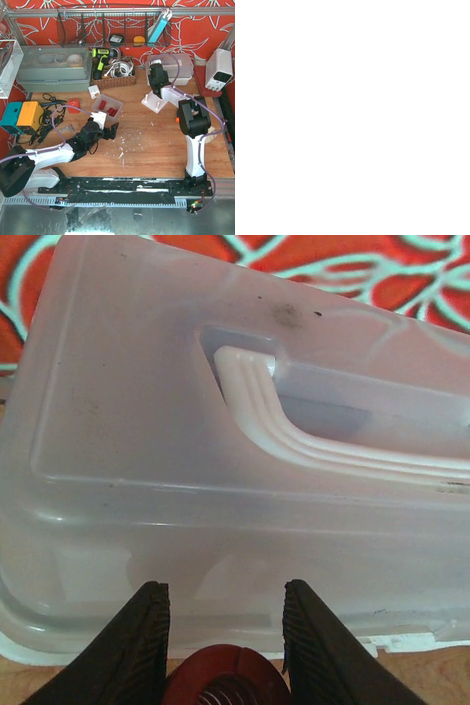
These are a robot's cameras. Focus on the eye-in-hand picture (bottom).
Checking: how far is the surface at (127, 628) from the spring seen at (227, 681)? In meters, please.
roughly 0.027 meters

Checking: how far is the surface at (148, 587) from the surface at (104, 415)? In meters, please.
roughly 0.041 meters

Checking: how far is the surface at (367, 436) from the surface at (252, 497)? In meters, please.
roughly 0.067 meters

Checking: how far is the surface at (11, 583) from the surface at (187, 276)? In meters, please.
roughly 0.118 meters

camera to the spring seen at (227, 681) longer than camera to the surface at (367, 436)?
nope

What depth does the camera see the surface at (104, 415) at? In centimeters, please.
roughly 8.9 centimeters

